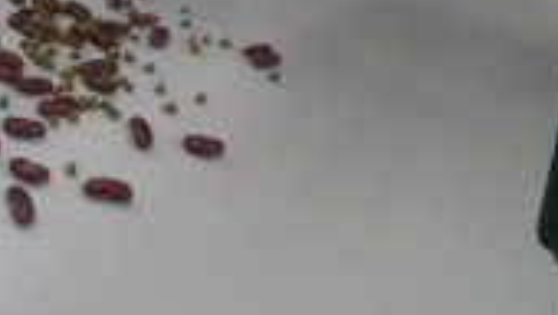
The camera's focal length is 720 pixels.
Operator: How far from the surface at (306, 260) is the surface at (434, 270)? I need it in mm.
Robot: 50mm.
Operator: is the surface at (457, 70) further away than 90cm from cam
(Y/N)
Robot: N.
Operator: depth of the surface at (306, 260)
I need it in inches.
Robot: 10.4in.
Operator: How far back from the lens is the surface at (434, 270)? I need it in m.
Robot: 0.283m.
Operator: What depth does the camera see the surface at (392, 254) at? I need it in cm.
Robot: 28.1cm.
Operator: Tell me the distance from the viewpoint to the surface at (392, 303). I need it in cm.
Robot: 26.4cm.
